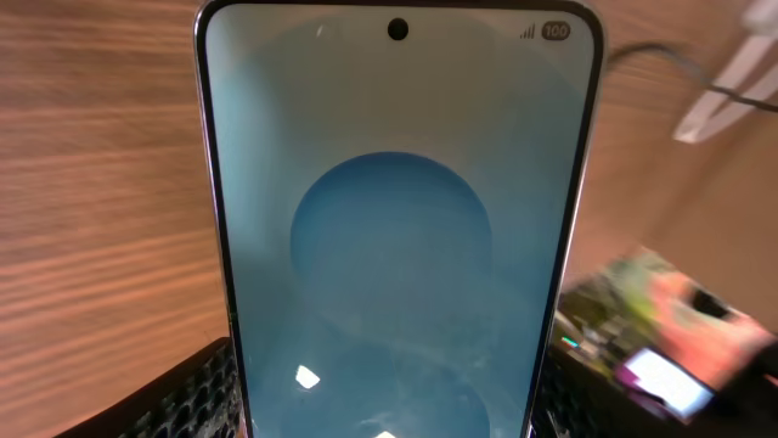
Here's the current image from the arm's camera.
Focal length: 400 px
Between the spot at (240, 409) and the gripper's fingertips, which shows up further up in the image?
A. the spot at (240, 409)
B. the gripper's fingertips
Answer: B
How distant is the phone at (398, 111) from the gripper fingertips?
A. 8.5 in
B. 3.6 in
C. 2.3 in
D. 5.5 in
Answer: C
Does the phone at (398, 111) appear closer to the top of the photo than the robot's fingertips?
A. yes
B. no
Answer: A
